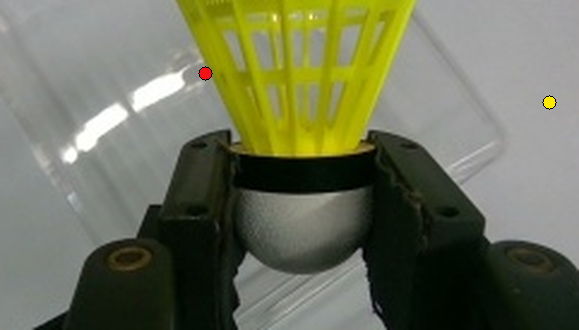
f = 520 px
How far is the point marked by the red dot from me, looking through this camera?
285 millimetres
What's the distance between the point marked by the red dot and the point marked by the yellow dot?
192 millimetres
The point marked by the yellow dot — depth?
300 millimetres
